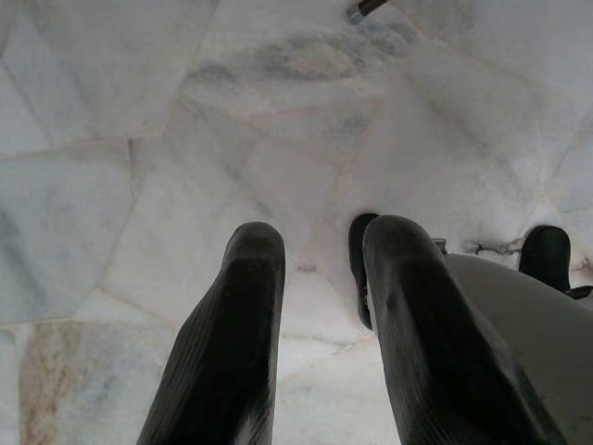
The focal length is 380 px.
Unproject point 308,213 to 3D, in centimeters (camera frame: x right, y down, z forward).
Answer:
(1.5, -1.3, 61.9)

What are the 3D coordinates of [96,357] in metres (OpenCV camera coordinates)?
(-0.356, 0.240, 0.662)

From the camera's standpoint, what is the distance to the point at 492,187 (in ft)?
1.981

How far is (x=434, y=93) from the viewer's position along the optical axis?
0.619 meters

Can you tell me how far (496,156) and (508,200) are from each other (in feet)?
0.244

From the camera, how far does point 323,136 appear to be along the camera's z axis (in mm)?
633

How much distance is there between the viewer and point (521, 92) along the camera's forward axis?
0.613 metres

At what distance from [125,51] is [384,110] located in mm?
464

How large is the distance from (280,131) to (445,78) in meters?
0.284

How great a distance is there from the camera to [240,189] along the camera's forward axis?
0.647m

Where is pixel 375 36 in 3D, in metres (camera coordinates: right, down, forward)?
(0.127, -0.305, 0.622)

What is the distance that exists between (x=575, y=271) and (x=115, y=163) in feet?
2.590

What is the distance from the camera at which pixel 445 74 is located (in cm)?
61.7

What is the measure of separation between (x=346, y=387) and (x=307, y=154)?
0.397 m

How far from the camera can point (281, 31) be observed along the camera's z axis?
2.083 feet

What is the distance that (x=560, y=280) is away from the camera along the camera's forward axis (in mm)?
589

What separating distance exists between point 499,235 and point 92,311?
2.307 ft

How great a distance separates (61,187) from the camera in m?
0.663
